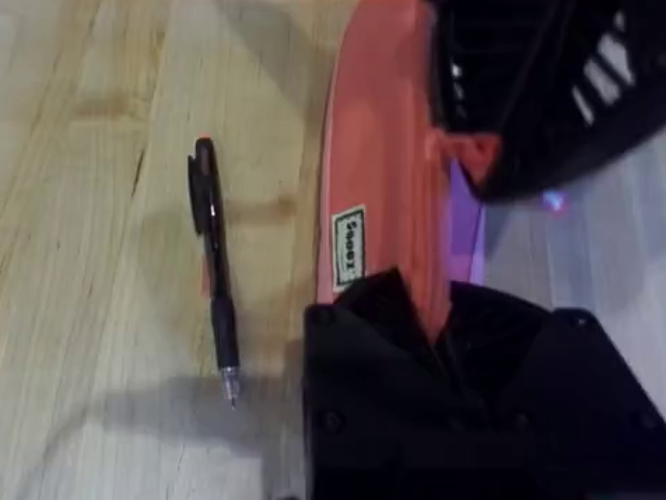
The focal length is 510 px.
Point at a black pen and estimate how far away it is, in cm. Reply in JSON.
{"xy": [204, 185], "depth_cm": 27.6}
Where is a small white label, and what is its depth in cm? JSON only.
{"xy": [347, 240], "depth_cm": 21.0}
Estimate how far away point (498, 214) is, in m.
0.283
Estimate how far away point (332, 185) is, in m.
0.222
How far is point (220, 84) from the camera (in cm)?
30.8
